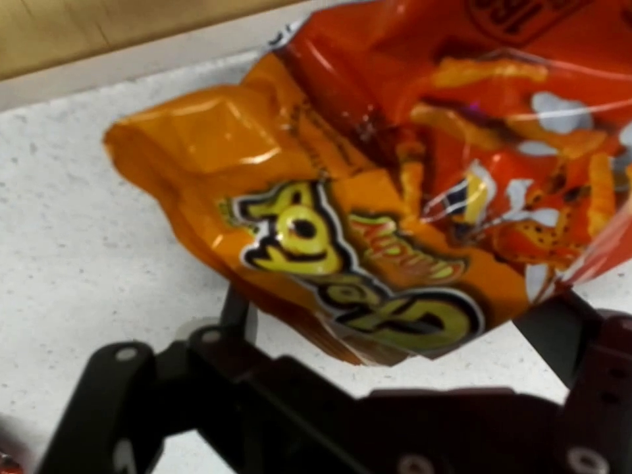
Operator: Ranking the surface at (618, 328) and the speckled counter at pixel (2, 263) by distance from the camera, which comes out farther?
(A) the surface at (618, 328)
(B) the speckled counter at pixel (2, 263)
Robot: B
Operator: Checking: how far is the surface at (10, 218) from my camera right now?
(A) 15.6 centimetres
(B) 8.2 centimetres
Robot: A
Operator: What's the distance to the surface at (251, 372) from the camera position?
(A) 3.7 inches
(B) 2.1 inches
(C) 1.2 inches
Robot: A
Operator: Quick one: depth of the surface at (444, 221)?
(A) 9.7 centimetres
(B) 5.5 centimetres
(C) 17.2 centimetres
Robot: A
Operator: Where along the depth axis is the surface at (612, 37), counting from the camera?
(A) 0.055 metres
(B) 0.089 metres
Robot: B
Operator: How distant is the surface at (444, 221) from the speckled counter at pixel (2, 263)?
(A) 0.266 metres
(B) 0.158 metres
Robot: B
